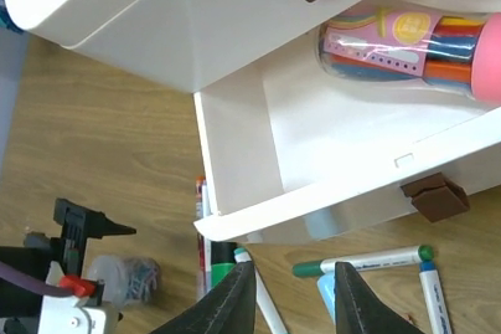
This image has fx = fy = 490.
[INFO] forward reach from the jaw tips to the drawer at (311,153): 16 cm.
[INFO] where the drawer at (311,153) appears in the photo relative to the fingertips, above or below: Above.
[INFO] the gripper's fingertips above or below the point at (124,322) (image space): Above.
